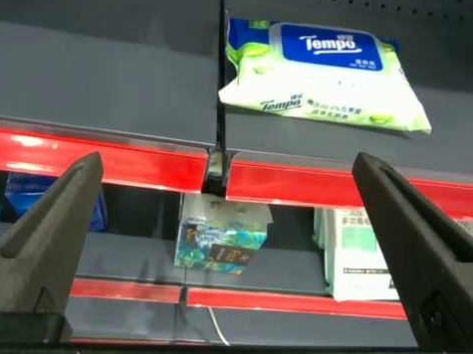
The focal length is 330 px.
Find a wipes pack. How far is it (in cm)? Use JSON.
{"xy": [320, 74], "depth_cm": 29.5}
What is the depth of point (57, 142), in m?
0.28
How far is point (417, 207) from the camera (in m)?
0.09
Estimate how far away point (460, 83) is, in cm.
39.0
